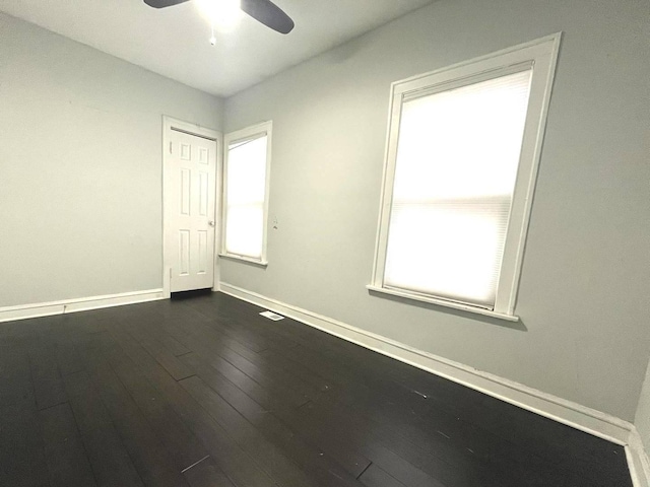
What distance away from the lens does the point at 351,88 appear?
225 cm

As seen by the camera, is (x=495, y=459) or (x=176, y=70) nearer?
(x=495, y=459)

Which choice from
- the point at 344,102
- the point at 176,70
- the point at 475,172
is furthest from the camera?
the point at 176,70

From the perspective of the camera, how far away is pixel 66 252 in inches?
101

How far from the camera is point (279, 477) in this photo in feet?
3.33

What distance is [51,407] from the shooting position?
1.30m

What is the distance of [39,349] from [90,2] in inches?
107

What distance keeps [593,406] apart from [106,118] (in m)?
4.65

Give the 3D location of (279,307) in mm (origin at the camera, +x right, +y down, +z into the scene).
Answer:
(-539, 770, 2947)

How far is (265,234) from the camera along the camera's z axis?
3.07 metres

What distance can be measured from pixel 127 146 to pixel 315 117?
2.20m

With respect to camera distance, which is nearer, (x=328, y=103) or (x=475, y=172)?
(x=475, y=172)

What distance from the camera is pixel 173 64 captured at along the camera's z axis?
9.04 ft

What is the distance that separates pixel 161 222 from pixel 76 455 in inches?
103

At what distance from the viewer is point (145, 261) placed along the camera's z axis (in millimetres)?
3078

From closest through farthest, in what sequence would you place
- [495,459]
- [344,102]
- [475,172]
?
[495,459], [475,172], [344,102]

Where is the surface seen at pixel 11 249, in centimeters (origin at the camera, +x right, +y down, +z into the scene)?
(-291, 5, 229)

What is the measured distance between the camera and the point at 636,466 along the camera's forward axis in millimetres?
1146

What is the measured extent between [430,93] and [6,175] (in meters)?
3.71

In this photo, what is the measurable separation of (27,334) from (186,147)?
2459 mm

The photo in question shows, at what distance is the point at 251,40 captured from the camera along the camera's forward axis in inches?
89.7

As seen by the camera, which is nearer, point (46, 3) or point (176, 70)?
point (46, 3)

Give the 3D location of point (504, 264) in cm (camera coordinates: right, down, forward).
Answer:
(116, 14, 160)
